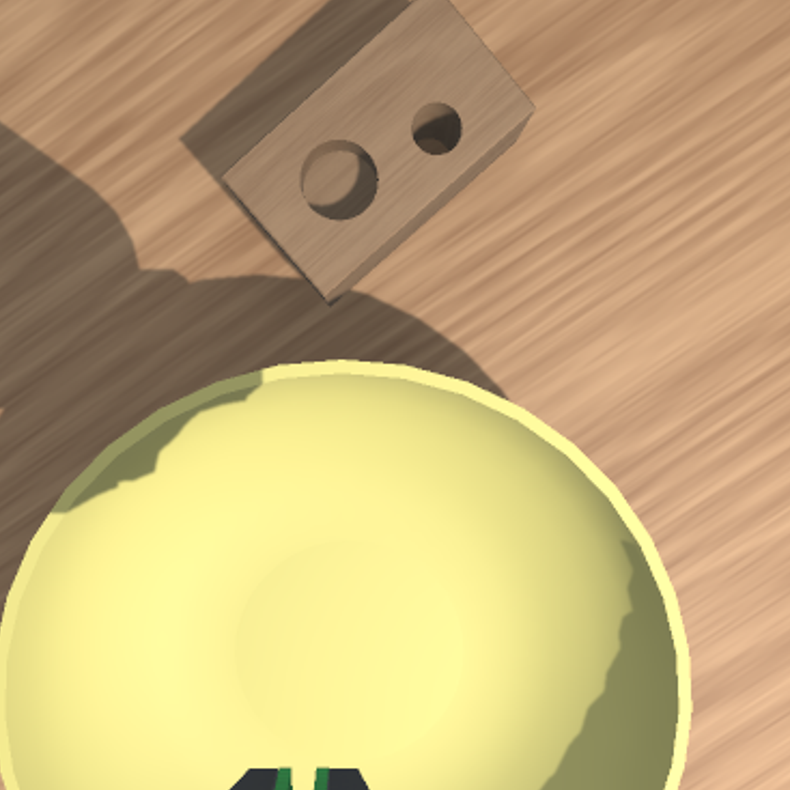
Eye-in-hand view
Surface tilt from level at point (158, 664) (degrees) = 28
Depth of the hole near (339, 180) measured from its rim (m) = 0.009
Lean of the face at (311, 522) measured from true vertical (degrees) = 87
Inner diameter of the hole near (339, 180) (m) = 0.019
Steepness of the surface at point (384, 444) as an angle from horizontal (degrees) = 38
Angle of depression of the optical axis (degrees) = 88
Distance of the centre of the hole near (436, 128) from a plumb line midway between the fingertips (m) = 0.122
